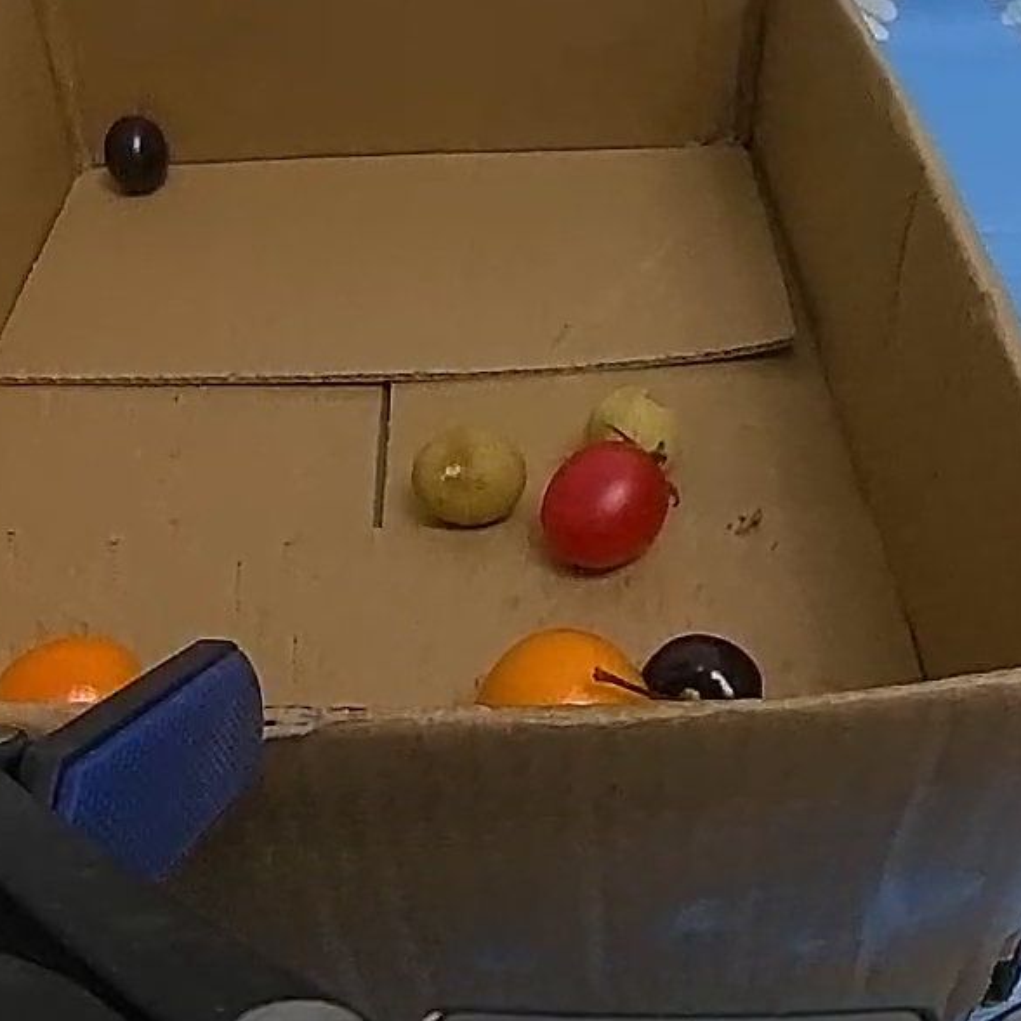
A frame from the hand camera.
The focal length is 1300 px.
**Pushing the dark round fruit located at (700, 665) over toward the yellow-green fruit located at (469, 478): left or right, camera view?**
left

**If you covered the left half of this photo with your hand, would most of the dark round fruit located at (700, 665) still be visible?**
yes

